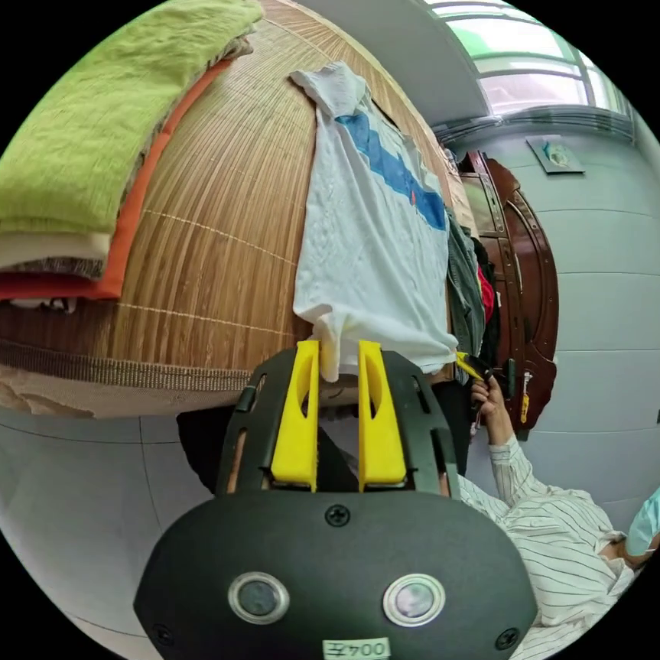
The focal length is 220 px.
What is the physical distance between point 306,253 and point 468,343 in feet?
2.449

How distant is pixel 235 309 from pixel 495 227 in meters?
1.991

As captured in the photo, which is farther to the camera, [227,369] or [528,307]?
[528,307]

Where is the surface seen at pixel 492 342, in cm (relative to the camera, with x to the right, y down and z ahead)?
(84.2, 5.0, 92.0)

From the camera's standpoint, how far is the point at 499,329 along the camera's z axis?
982 mm

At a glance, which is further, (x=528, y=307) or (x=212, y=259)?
(x=528, y=307)

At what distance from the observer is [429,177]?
0.681 m

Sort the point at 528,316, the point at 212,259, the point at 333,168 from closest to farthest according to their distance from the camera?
the point at 212,259
the point at 333,168
the point at 528,316

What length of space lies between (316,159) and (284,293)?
216mm

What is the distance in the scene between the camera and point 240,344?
17.2cm

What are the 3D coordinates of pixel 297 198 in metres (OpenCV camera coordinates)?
(-0.040, -0.157, 0.230)

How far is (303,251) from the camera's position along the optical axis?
230mm

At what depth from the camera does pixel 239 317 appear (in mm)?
174

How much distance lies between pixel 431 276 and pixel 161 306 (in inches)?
23.60

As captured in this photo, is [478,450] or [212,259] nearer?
[212,259]

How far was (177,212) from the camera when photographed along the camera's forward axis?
0.134 metres

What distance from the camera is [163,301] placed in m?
0.128

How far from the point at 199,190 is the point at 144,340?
0.132 m

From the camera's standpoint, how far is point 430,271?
0.556 metres

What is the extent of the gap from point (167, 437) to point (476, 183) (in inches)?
105.87

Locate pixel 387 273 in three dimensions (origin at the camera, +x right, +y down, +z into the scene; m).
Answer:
(0.099, -0.100, 0.362)

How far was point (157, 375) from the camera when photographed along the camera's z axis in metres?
0.121

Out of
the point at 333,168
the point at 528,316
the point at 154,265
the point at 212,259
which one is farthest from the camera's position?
the point at 528,316
